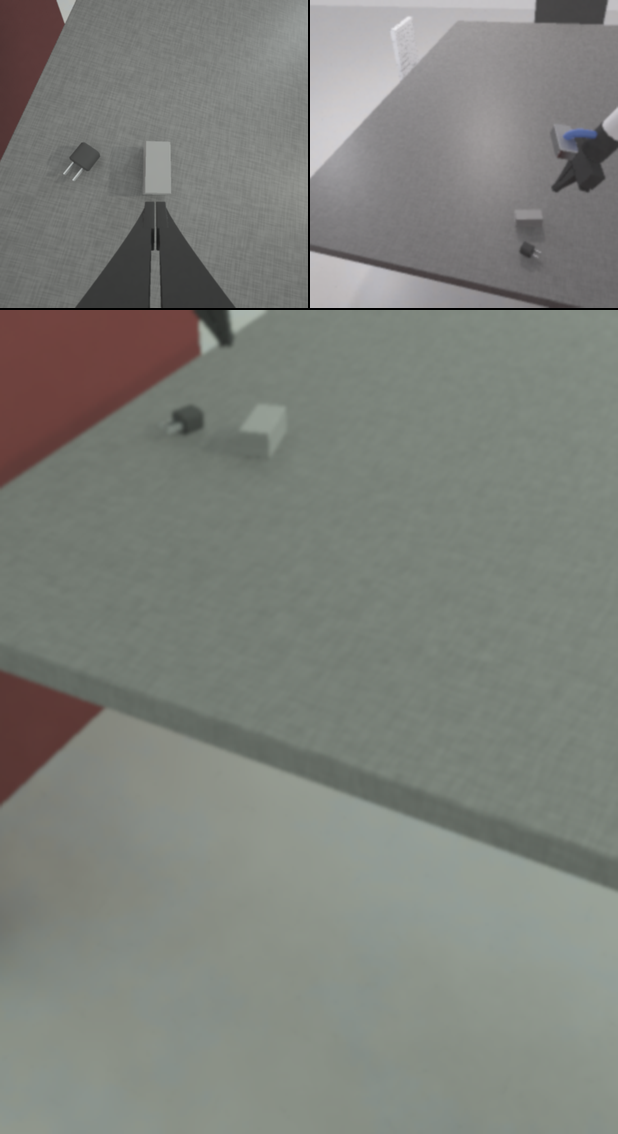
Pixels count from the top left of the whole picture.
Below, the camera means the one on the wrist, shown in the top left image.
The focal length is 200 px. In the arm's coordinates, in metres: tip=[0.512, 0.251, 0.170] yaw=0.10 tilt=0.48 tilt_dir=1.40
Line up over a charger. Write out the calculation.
Charger: pixel (83, 158)
Where the gripper would land: (141, 206)
Offset right in the picture ≈ -0.068 m
Offset up in the picture ≈ 0.053 m
Picture right, in the arm's axes = (cos(yaw), sin(yaw)) = (cos(0.10), sin(0.10)) = (0.995, 0.100)
Picture up, in the arm's axes = (-sin(yaw), cos(yaw)) = (-0.100, 0.995)
Move = offset right × picture right + offset up × picture up = -0.068 × (0.995, 0.100) + 0.053 × (-0.100, 0.995) = (-0.073, 0.046) m
New position = tip + move = (0.512, 0.251) + (-0.073, 0.046) = (0.439, 0.297) m
Length of the move = √((-0.073)² + 0.046²) = 0.086 m
Lined up to begin with (within 0.02 m)? 0.086 ≥ 0.02, so no
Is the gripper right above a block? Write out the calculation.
Block: pixel (157, 168)
Where the gripper would land: (141, 206)
Offset right in the picture ≈ 0.015 m
Offset up in the picture ≈ 0.043 m
Picture right, in the arm's axes = (cos(yaw), sin(yaw)) = (cos(0.10), sin(0.10)) = (0.995, 0.100)
Picture up, in the arm's axes = (-sin(yaw), cos(yaw)) = (-0.100, 0.995)
Move = offset right × picture right + offset up × picture up = 0.015 × (0.995, 0.100) + 0.043 × (-0.100, 0.995) = (0.011, 0.044) m
New position = tip + move = (0.512, 0.251) + (0.011, 0.044) = (0.523, 0.295) m
Length of the move = √(0.011² + 0.044²) = 0.045 m
Lined up (within 0.02 m)? 0.045 ≥ 0.02, so no
